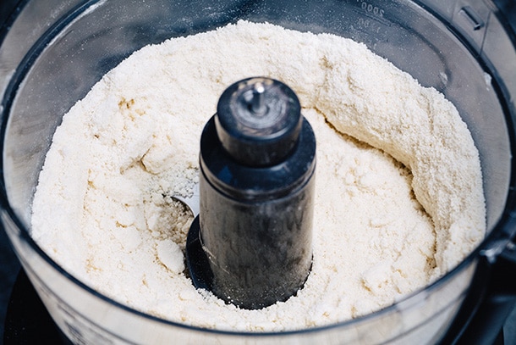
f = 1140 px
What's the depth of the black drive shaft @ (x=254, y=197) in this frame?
Roughly 41.1 cm from the viewpoint.

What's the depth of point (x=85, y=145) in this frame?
Roughly 49.1 cm from the viewpoint.

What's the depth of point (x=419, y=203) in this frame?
Roughly 48.6 cm from the viewpoint.

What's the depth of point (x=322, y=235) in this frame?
Roughly 48.4 cm from the viewpoint.

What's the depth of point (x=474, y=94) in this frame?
Roughly 48.3 cm from the viewpoint.

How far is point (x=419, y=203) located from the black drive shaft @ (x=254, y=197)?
About 10.3 cm.

